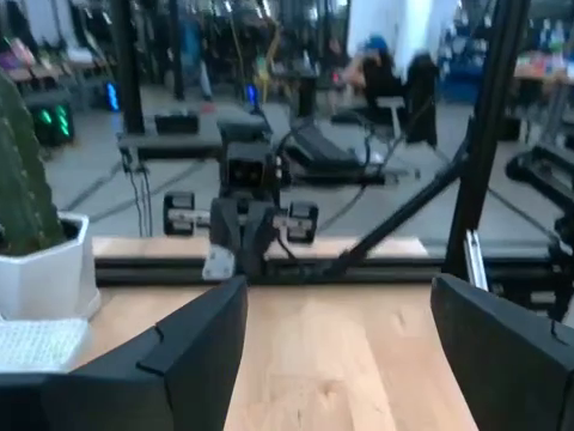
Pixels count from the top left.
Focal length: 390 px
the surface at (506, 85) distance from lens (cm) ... 56.5
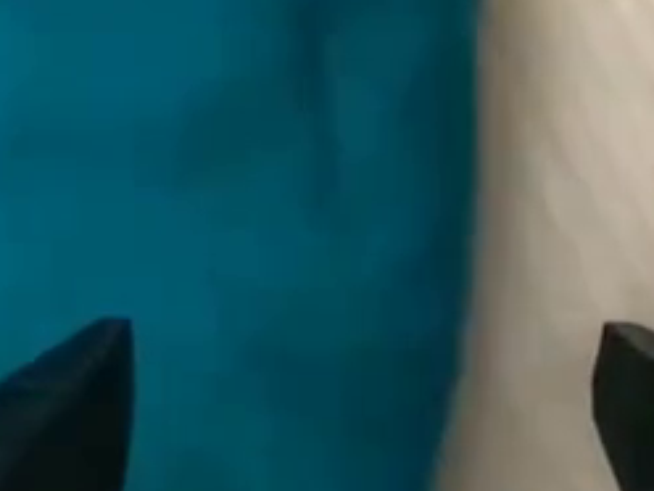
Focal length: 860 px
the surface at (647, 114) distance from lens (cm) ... 9.5
